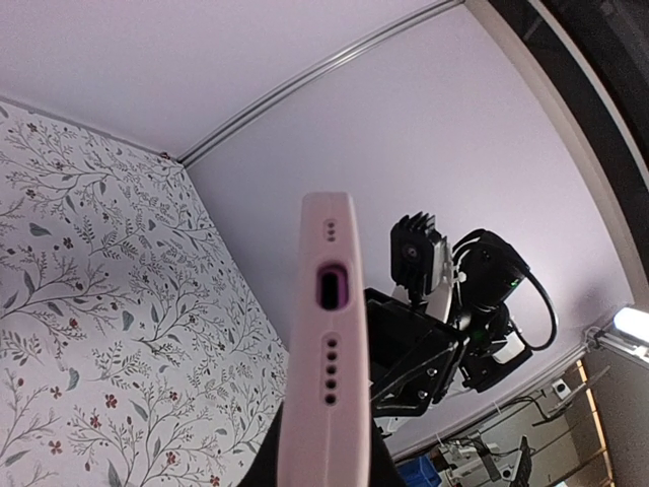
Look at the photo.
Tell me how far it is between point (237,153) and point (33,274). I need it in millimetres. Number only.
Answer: 666
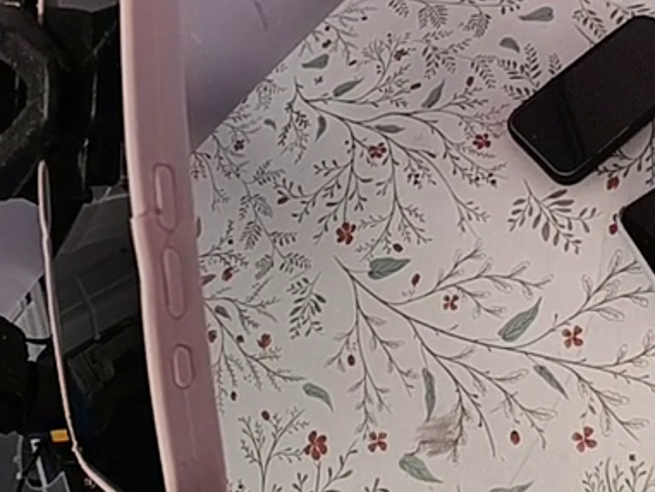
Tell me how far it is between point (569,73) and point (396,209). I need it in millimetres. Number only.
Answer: 167
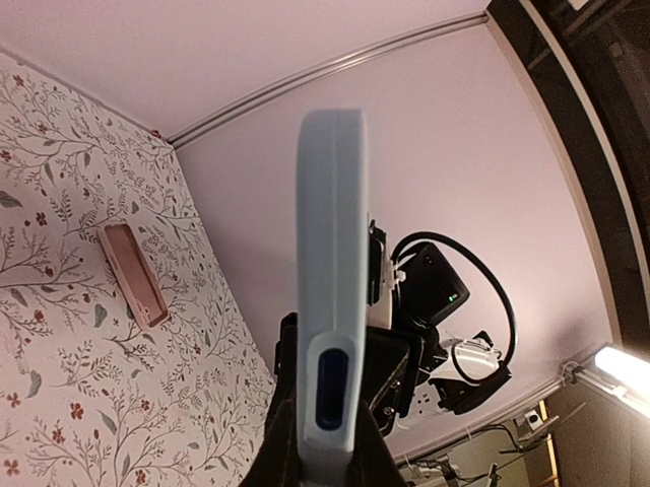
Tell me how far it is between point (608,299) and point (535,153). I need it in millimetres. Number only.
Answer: 2266
